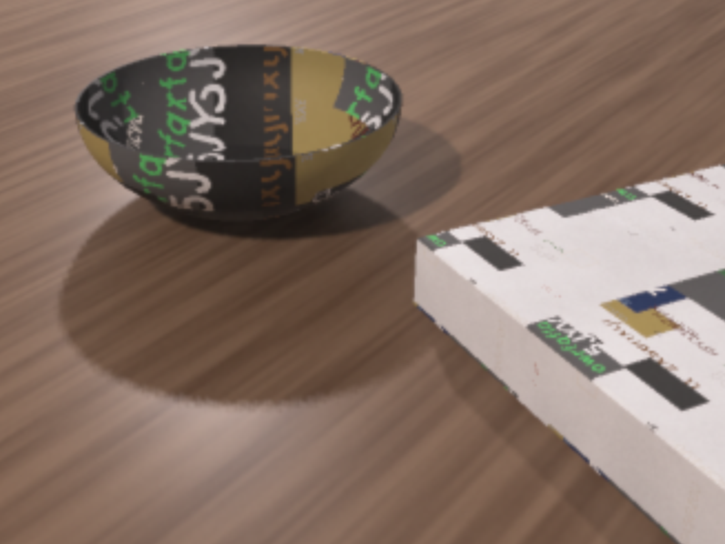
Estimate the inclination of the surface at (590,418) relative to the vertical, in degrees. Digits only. 0
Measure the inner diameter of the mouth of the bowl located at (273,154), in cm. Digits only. 11
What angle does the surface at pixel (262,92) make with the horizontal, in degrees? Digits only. 53
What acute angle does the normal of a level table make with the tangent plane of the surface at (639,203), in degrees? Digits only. 90
